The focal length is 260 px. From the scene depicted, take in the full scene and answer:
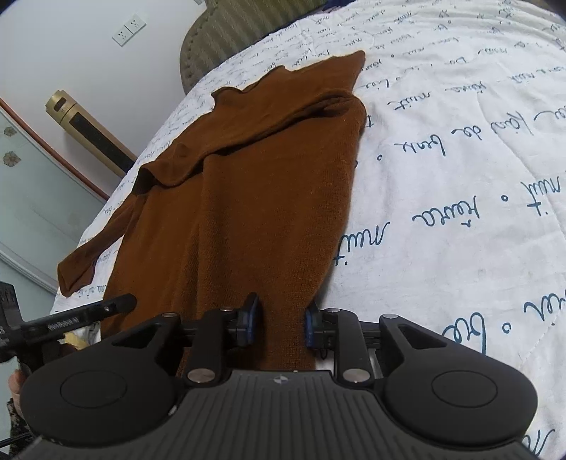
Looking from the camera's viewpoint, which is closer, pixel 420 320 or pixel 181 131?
pixel 420 320

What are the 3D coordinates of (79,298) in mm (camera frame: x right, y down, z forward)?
(-372, 115, 373)

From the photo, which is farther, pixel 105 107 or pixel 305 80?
pixel 105 107

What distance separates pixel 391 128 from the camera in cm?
19.1

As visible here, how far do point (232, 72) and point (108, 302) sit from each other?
64.6 cm

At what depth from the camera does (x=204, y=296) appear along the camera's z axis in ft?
0.528

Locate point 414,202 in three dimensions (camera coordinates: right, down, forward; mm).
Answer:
(82, -21, 146)

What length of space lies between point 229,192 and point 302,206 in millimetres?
92

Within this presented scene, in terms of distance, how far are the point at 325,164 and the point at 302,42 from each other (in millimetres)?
496

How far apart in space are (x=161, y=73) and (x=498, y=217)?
147.6 centimetres

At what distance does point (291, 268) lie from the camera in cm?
14.6

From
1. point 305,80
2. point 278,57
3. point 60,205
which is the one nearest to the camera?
point 305,80

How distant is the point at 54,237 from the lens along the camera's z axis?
76.4 centimetres

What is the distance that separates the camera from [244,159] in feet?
0.909

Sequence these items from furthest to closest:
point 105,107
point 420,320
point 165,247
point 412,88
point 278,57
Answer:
point 105,107 → point 278,57 → point 165,247 → point 412,88 → point 420,320

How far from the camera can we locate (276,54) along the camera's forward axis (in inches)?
20.94

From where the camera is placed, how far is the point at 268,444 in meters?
0.037

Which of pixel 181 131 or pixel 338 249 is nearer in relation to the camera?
pixel 338 249

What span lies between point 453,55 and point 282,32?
0.589 m

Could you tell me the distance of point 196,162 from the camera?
1.096 feet

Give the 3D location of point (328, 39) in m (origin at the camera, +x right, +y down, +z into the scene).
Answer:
(0.099, -0.406, 0.423)

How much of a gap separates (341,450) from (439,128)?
0.209 metres

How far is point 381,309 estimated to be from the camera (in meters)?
0.126
